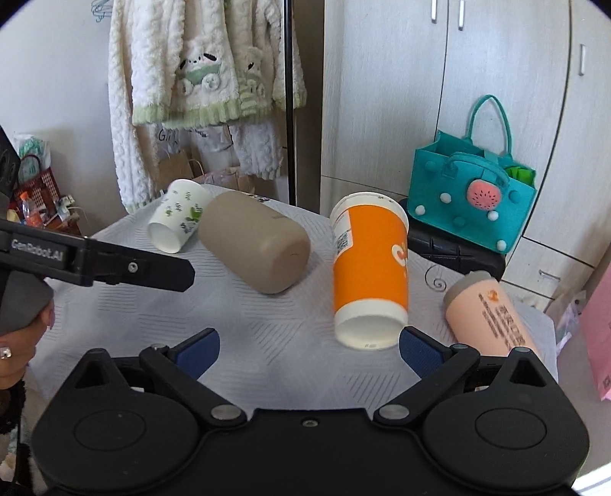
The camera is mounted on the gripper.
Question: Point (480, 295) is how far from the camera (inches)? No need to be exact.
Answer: Roughly 8 in.

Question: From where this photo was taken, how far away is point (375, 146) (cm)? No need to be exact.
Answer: Roughly 78 cm.

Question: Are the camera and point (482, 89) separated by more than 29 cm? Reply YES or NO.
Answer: YES.

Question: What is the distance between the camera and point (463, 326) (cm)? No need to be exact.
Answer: Roughly 21 cm.

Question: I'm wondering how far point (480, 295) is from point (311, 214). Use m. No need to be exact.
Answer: Roughly 0.24 m.

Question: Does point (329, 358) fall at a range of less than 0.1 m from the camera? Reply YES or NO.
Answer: NO.

